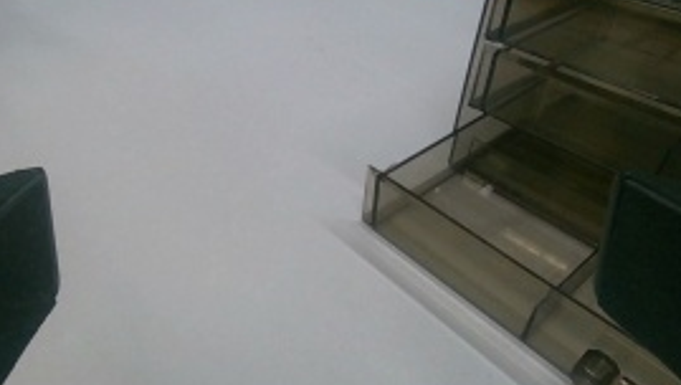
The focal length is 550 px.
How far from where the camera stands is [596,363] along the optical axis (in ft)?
0.591

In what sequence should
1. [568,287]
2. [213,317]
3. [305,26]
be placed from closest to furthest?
[213,317] → [568,287] → [305,26]

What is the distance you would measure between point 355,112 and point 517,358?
164mm

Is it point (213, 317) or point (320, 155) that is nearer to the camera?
point (213, 317)

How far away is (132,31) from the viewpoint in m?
0.386

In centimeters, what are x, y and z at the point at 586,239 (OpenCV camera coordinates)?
(10.1, 1.9, 24.7)

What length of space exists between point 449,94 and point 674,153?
0.503 ft

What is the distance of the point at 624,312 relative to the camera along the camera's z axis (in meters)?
0.094

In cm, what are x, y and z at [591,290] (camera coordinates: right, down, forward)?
(9.3, 3.6, 22.6)

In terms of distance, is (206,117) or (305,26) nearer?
(206,117)

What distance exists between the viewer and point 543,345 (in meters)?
0.199

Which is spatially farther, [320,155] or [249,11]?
[249,11]

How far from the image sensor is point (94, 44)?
36.6cm

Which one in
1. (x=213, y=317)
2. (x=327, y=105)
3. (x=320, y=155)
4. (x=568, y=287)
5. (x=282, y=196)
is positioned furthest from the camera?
(x=327, y=105)

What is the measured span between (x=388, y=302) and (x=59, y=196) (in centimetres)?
15.4

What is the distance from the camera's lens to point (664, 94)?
203 mm

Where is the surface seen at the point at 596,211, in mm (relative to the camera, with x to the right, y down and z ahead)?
(104, 7, 245)

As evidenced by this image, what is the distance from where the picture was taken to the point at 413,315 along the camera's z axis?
0.212m

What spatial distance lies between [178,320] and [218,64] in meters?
0.206

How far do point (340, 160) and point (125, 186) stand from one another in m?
0.107

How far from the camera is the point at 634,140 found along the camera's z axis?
0.216 m

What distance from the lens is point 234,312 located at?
0.203 meters

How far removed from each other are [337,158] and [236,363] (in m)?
0.127
